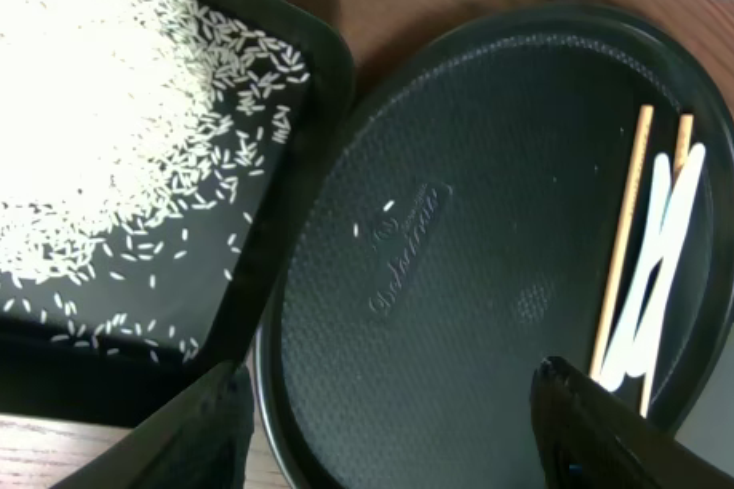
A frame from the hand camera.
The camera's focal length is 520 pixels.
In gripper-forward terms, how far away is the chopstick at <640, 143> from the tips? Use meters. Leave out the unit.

0.253

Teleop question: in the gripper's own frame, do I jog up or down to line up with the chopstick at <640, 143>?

down

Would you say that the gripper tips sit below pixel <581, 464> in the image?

no

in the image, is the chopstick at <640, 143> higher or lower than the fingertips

higher

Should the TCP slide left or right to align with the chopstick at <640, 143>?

right

